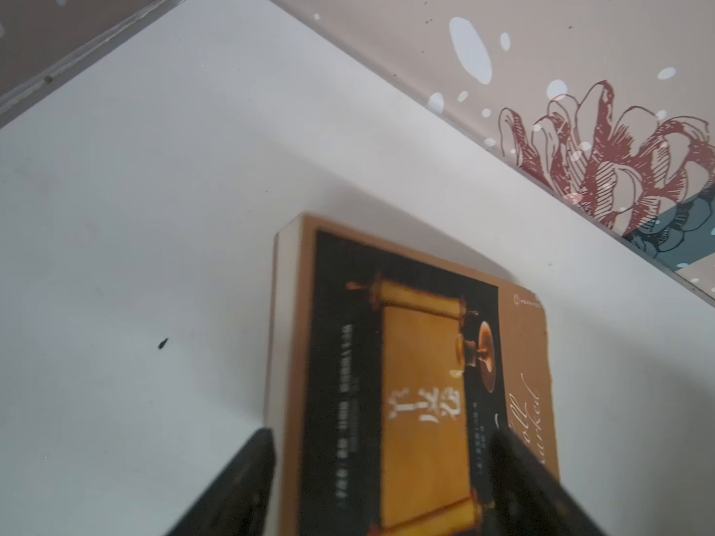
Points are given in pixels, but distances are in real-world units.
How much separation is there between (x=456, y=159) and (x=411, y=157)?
0.051m

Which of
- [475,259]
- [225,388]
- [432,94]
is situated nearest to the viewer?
[225,388]

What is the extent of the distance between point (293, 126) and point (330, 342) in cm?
19.9

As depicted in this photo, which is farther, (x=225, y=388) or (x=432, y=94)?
(x=432, y=94)

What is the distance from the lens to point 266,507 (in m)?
0.092

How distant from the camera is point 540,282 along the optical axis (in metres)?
0.294

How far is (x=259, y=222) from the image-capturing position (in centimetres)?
23.3

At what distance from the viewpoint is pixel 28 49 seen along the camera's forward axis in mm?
255

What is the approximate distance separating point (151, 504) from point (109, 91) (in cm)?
23.9

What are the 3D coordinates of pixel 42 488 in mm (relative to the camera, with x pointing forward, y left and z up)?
(161, 140, -92)

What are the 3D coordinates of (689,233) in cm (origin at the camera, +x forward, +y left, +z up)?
(35.7, -38.9, 3.8)

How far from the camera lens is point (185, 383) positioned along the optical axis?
7.45 inches

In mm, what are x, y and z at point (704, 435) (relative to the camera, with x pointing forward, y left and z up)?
(289, -324, -146)

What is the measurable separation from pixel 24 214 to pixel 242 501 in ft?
0.690

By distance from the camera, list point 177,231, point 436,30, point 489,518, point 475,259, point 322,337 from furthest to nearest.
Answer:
point 436,30, point 475,259, point 177,231, point 489,518, point 322,337

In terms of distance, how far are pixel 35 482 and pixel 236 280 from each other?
119mm

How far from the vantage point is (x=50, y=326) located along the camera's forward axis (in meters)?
0.181

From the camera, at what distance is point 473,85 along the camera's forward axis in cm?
32.9

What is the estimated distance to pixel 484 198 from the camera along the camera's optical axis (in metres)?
0.308

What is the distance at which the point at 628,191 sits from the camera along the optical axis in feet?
1.143

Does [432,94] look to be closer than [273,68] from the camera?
No

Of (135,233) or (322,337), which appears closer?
(322,337)

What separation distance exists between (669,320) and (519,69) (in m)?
0.294
